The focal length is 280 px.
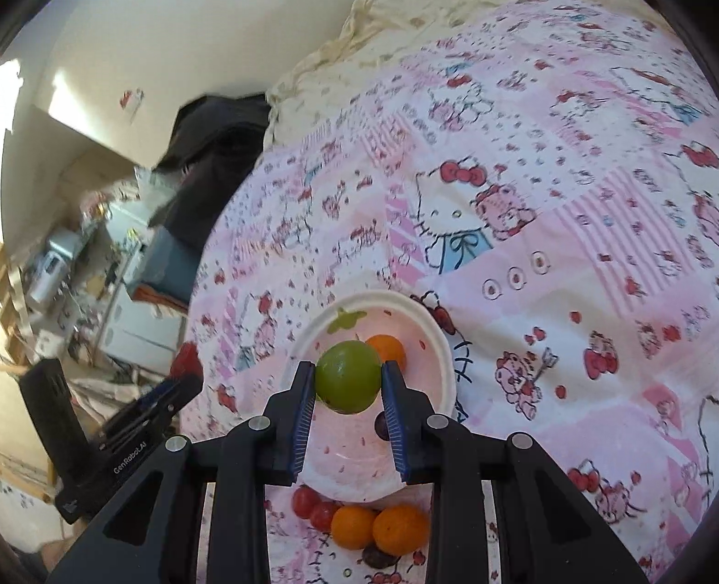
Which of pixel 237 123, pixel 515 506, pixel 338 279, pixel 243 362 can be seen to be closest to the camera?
pixel 515 506

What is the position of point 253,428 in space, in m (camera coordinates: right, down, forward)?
(-0.031, 0.040, 0.072)

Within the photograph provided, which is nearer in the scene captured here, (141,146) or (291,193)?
(291,193)

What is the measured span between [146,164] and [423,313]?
1855 mm

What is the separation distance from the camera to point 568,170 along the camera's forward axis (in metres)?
0.18

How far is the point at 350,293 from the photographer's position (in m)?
0.30

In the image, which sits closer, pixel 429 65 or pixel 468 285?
pixel 468 285

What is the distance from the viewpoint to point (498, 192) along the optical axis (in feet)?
0.73

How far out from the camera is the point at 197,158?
3.012 ft

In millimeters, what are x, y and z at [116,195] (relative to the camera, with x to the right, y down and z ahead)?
(-2550, -1047, 2031)

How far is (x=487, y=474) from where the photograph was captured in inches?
2.45

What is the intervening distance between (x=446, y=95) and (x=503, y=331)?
1.140 ft

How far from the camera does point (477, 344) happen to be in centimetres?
19.7

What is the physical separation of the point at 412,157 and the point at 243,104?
1.14 metres

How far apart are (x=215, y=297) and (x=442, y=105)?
493 millimetres

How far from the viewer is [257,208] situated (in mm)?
570

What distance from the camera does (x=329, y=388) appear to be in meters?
0.12
